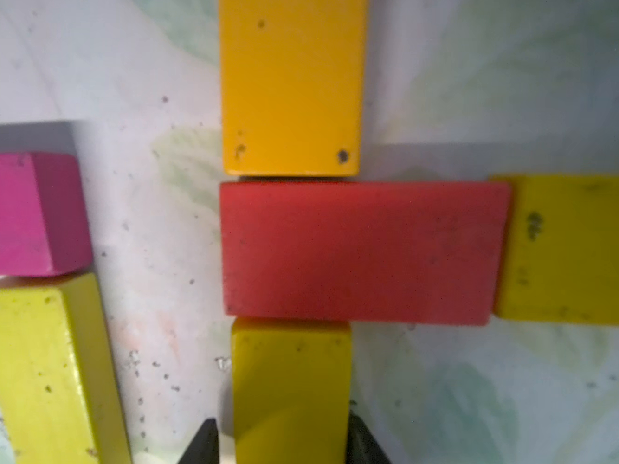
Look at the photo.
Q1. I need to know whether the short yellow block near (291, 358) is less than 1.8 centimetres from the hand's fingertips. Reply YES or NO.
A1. NO

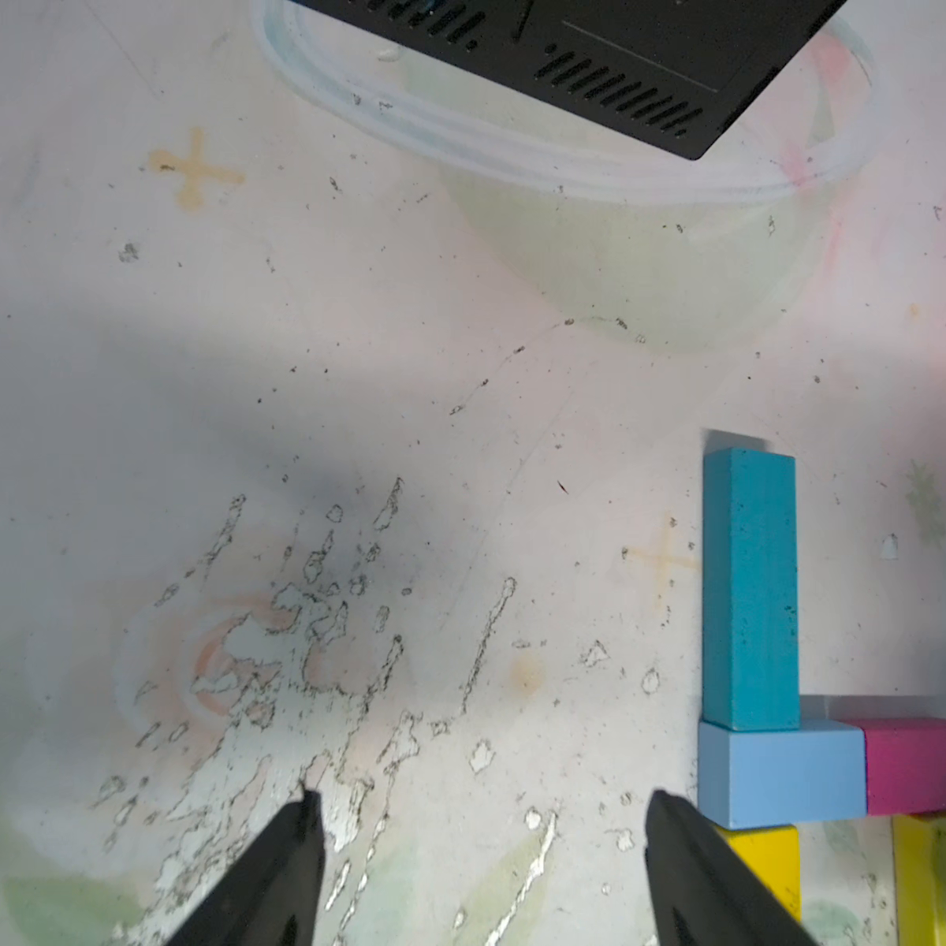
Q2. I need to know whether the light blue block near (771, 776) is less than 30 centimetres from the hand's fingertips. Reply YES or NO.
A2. YES

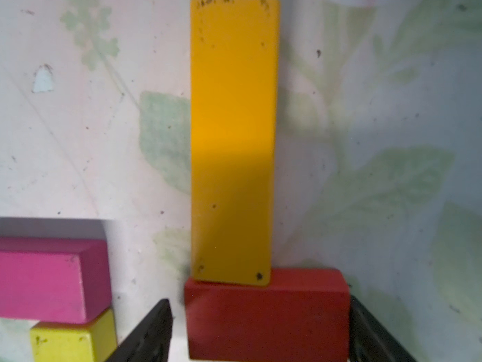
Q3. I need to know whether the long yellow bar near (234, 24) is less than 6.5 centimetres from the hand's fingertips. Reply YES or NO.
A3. NO

